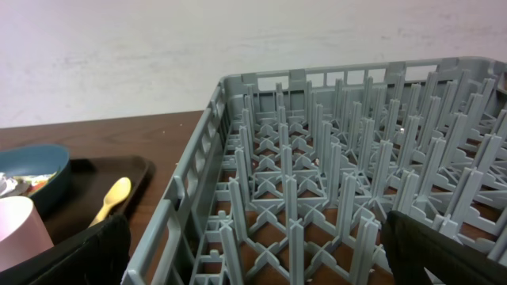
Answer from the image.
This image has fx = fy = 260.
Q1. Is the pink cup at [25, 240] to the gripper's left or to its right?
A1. Left

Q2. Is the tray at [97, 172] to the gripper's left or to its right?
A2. Left

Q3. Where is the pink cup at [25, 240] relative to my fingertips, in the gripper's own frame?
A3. 20.6 cm left, 10.7 cm down and 10.1 cm forward

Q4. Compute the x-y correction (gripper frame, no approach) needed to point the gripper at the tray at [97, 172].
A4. 26.3 cm left and 15.8 cm down

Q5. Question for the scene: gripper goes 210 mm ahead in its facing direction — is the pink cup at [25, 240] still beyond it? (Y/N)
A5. N

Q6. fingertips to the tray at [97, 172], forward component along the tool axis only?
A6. 29.9 cm

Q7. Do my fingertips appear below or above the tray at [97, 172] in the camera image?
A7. Below

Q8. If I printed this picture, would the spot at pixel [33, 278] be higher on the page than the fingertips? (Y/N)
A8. N

